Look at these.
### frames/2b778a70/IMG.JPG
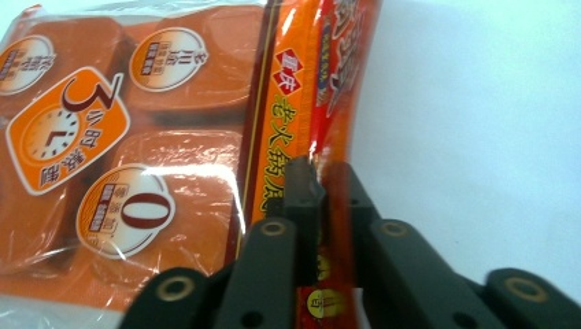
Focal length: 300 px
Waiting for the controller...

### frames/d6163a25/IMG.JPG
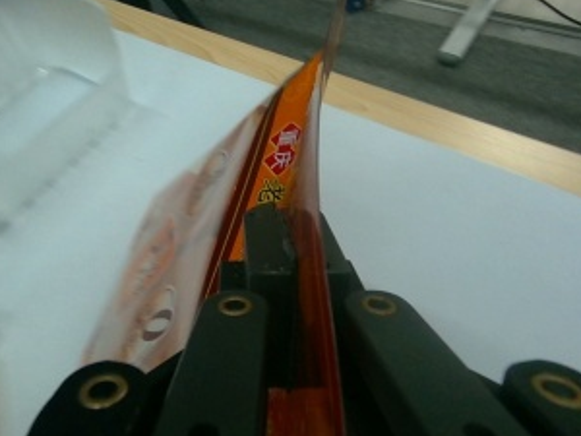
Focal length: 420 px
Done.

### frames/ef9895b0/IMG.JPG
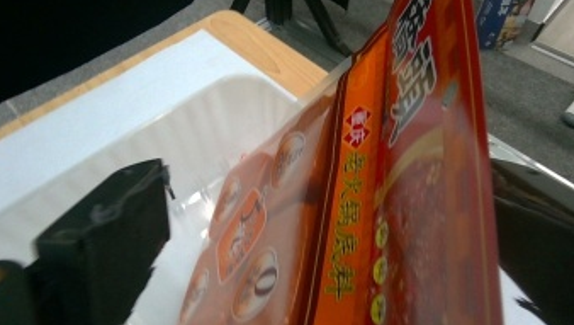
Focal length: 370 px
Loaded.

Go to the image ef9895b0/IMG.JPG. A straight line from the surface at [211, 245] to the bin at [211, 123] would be 91 millimeters long.
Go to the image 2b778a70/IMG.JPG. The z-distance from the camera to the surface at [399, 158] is 125 millimeters.
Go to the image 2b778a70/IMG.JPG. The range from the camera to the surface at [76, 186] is 117 millimeters.
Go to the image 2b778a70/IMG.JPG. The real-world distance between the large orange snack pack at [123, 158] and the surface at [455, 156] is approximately 134 millimeters.
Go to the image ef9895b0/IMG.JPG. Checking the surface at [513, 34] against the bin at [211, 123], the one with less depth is the bin at [211, 123].
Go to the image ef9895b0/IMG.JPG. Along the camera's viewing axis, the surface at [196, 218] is 298 millimeters out.
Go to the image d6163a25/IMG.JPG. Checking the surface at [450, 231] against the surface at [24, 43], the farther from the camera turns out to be the surface at [24, 43].
